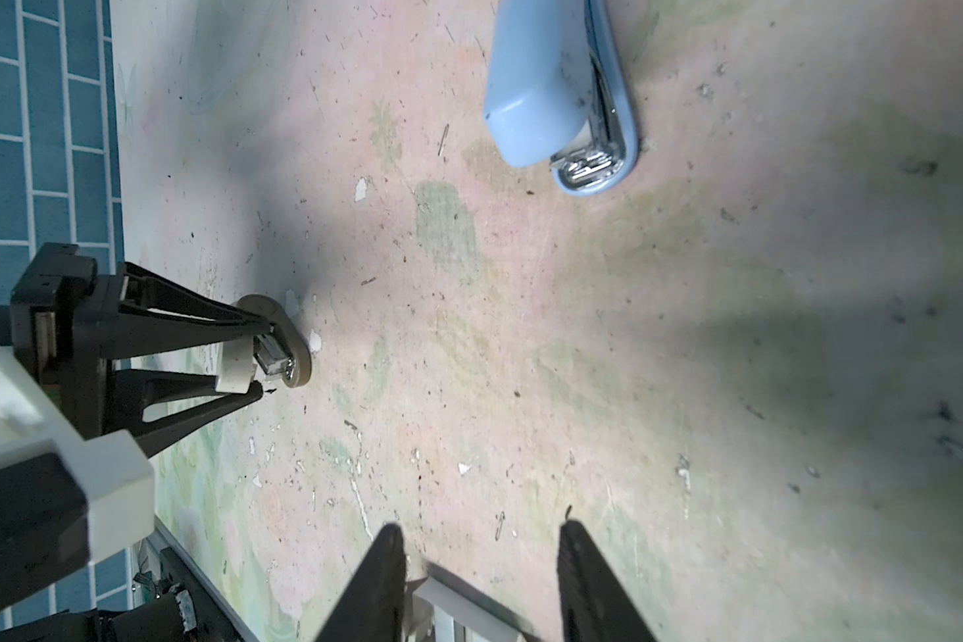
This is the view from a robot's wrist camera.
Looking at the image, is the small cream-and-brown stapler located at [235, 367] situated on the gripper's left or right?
left
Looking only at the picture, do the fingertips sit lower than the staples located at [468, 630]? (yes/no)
no
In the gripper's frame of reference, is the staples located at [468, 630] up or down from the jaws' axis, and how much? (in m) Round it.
0.11 m down
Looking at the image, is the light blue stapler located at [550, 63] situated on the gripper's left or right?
right
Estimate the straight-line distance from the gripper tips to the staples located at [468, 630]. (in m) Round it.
0.12 m
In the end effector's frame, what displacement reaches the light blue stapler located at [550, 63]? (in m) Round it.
0.02 m to the right / 0.09 m up / 0.06 m forward
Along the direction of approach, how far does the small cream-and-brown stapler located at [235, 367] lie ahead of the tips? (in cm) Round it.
14 cm
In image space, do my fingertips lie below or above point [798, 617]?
above
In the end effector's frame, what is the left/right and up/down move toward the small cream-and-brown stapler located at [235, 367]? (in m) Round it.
0.13 m to the left / 0.06 m down
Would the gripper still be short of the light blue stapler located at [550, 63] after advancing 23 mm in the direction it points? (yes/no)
yes
